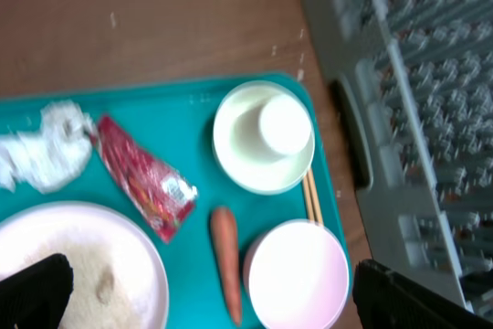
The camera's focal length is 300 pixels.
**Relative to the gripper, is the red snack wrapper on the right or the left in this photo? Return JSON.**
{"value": "left"}

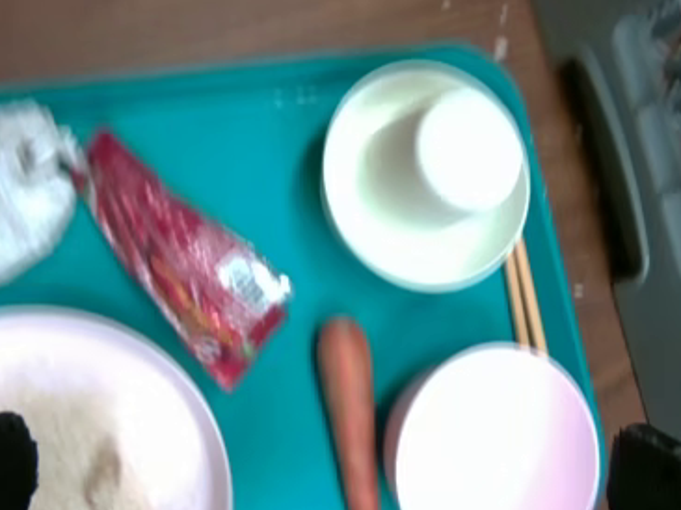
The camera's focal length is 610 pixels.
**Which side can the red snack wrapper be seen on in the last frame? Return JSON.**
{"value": "left"}

